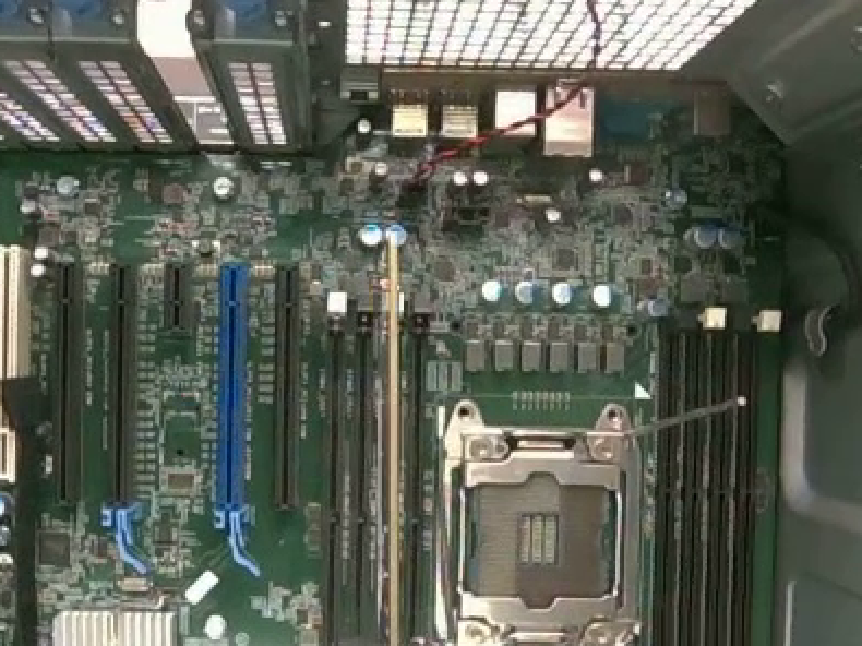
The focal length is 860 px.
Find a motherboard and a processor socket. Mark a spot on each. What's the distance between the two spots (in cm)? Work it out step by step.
Motherboard: pixel (204, 310), depth ≈ 32.3 cm
Processor socket: pixel (540, 557), depth ≈ 32.2 cm
Difference in the image plane ≈ 15.6 cm
Depth difference = 32.3 − 32.2 = 0.1 cm
Total distance = √(difference in the image plane² + depth difference²) = √(15.6² + 0.1²) = 15.6 cm
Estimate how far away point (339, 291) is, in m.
0.323
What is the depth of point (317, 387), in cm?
32.3
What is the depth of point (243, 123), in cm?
28.5
